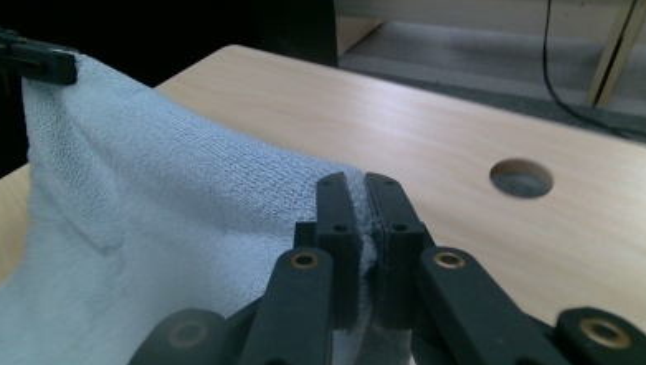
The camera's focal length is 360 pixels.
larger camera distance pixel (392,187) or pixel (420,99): pixel (420,99)
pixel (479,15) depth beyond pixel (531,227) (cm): 99
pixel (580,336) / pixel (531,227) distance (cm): 25
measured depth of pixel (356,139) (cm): 39
